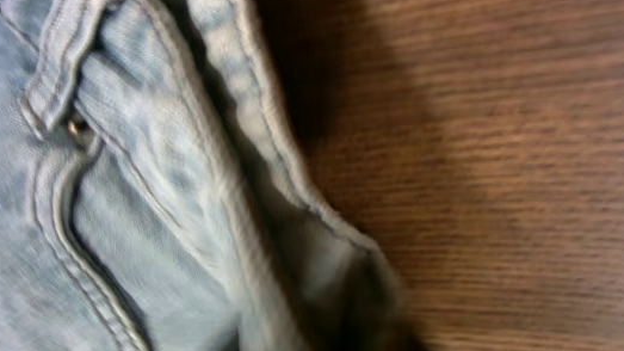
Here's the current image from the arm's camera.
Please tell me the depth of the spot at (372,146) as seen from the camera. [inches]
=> 3.4 in
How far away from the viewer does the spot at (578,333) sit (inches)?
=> 3.2 in
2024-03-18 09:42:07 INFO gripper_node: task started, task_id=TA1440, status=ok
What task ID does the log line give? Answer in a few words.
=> TA1440
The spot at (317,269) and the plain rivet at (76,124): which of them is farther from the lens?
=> the plain rivet at (76,124)
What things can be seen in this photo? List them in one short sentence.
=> A light blue denim garment with a small metal rivet and a brown wood-grain surface are in view.
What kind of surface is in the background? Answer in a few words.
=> A brown wood-grain surface
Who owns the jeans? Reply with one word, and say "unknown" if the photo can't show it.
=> Unknown
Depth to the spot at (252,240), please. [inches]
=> 3.6 in
